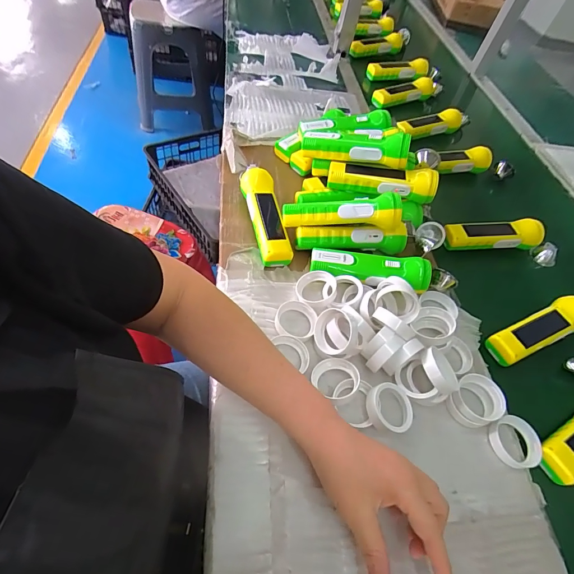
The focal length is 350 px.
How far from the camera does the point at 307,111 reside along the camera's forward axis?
0.705 meters

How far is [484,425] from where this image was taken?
0.381 metres

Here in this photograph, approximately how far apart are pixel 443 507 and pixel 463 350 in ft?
0.643

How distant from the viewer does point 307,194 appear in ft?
1.714

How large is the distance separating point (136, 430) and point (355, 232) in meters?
0.370

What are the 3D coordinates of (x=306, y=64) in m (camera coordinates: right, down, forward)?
(0.042, -0.478, 0.749)

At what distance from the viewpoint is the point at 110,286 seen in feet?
0.775

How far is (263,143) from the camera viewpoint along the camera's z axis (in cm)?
62.3

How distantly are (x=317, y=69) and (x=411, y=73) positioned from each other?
0.679 feet

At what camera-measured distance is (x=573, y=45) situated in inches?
63.64

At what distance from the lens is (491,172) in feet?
2.101

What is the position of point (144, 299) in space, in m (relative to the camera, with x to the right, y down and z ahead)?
(-0.113, 0.010, 0.277)

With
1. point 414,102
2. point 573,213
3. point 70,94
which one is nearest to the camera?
point 573,213

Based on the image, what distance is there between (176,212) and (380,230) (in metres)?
0.963

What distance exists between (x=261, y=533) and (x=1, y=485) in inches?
9.22

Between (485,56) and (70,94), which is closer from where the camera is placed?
(485,56)

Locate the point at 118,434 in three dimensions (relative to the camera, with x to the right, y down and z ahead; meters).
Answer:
(-0.092, 0.080, 0.189)

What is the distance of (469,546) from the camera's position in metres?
0.318

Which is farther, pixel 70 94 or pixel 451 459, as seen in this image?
pixel 70 94

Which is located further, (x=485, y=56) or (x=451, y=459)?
(x=485, y=56)

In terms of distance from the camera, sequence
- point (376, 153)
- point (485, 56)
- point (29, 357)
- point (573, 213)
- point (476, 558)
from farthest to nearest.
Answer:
point (485, 56) → point (573, 213) → point (376, 153) → point (476, 558) → point (29, 357)

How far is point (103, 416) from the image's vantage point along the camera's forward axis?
0.182 metres

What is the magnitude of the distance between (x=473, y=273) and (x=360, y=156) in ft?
0.914
